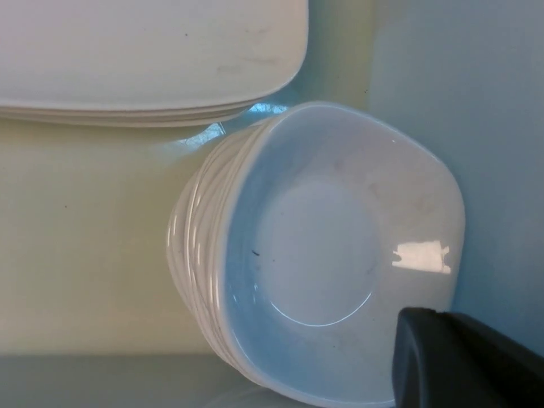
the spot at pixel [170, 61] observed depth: 0.244 metres.
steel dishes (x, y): No steel dishes in view.
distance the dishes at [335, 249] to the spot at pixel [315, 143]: 0.054 metres.
